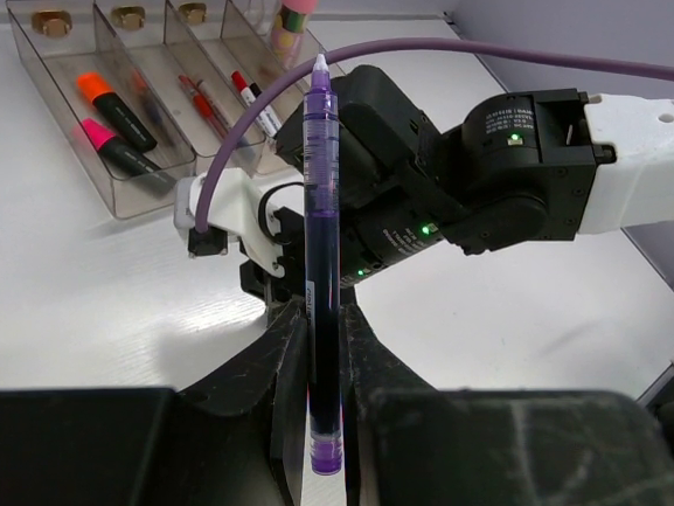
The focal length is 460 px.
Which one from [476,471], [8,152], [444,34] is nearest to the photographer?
[476,471]

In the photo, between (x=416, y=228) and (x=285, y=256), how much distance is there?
9.8 centimetres

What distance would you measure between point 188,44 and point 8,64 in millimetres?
187

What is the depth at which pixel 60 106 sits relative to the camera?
0.429 metres

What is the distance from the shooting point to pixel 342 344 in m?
0.110

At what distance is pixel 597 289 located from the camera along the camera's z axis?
0.631m

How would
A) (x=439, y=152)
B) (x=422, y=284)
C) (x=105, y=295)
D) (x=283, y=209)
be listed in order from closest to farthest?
(x=439, y=152), (x=283, y=209), (x=105, y=295), (x=422, y=284)

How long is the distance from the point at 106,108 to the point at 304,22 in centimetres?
25.0

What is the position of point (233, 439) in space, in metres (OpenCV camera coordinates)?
(-0.012, 0.021, 0.051)

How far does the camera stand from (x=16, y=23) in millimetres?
438

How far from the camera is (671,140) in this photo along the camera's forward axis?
0.217 metres

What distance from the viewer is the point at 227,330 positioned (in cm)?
41.1

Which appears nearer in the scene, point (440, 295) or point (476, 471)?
point (476, 471)

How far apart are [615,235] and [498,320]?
32.9 centimetres

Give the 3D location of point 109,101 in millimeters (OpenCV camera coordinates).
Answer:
(-234, -156, 472)

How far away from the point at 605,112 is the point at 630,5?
64.0 cm

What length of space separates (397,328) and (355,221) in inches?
9.01

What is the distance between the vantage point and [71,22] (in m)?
0.483

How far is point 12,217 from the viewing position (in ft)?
1.291

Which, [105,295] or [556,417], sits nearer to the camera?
[556,417]

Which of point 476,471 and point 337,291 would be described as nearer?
point 476,471

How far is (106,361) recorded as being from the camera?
36.1 cm

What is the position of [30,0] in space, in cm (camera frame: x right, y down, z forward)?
(-29.5, -24.3, 44.5)
